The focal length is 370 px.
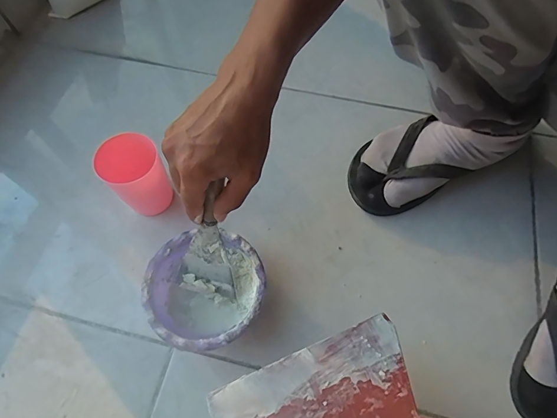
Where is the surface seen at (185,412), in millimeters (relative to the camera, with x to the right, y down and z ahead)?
(-98, 214, 392)

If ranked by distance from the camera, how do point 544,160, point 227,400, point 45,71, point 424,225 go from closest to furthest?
point 227,400
point 424,225
point 544,160
point 45,71

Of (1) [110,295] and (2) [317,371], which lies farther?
(1) [110,295]

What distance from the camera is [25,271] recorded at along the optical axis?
459 millimetres

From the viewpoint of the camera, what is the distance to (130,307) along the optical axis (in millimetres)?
437

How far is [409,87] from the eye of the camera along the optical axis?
22.98 inches

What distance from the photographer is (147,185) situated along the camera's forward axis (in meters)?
0.42

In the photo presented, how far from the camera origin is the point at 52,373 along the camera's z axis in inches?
16.07

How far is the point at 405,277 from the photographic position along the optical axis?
456 millimetres

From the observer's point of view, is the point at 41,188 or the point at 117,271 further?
the point at 41,188

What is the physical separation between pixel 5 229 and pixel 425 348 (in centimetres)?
54.0

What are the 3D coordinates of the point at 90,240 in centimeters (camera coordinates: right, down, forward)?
(-24.1, 4.0, 47.8)

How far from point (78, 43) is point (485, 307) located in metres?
0.73

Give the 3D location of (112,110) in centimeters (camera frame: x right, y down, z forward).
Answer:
(-26.1, -15.5, 58.7)

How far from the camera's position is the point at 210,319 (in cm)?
42.1

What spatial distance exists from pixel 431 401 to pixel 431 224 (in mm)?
207

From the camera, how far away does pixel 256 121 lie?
11.86 inches

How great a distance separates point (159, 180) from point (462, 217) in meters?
0.38

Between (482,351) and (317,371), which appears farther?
(482,351)

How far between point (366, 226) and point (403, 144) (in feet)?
0.38

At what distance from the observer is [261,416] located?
29.5cm

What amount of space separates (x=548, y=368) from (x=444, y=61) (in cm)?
32.7

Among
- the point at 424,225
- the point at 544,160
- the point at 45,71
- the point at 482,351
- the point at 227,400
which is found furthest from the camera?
the point at 45,71
